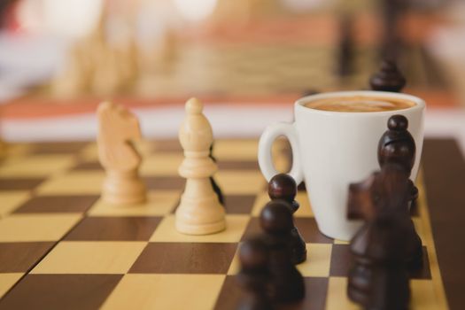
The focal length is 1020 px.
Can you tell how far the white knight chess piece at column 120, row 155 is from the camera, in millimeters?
616 mm.
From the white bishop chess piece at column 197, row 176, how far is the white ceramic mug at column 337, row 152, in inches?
3.5 in.
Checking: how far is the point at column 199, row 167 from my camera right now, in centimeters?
56.2 cm.
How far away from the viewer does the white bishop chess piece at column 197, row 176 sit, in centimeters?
56.3 cm.
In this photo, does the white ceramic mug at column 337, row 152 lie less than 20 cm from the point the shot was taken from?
No.
